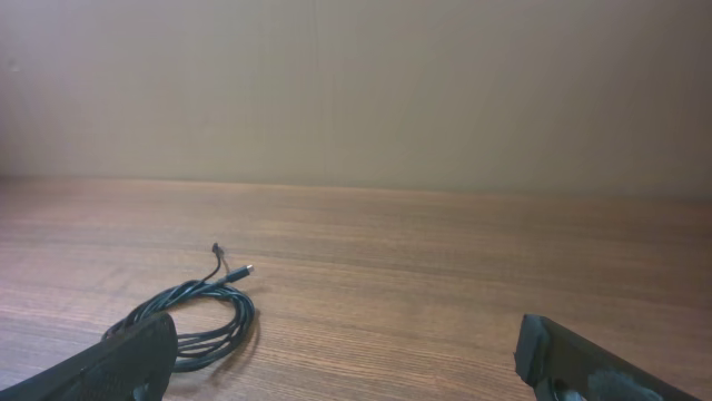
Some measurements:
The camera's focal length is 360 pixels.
**Which is farther from the spot the photo was taken from, the surface at (164, 380) or the surface at (629, 50)?**
The surface at (629, 50).

**Tell me the distance from the viewpoint to the surface at (60, 67).**
0.696 m.

**Give me the direct distance from the surface at (164, 380) to the surface at (60, 67).**
0.857 m.

**dist the surface at (702, 187) to the surface at (559, 303)?**
0.373 m.

**Of the two, the surface at (702, 187) and the surface at (263, 335), which is closest to the camera?**
The surface at (263, 335).

